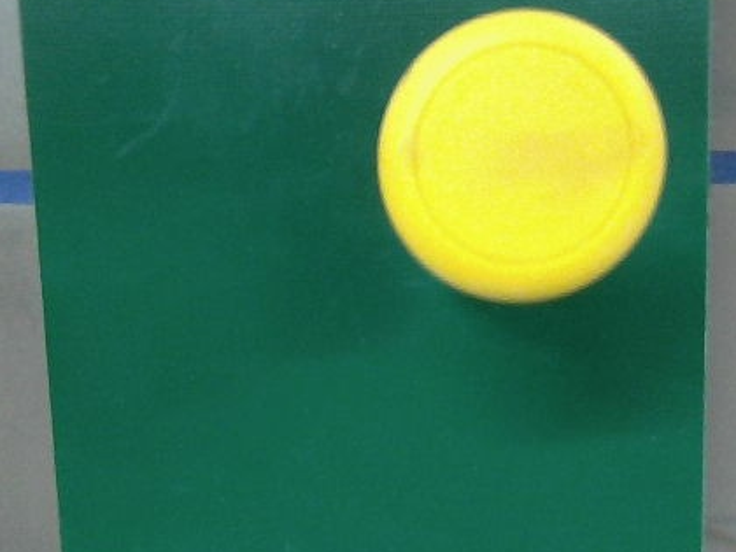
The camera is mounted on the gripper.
1. Estimate the yellow cap's real width, not how big it looks in the image. Report lengths in mm. Number only.
51
2. Where along the depth axis is the yellow cap, counting from the camera? Report lengths in mm. Number only.
140
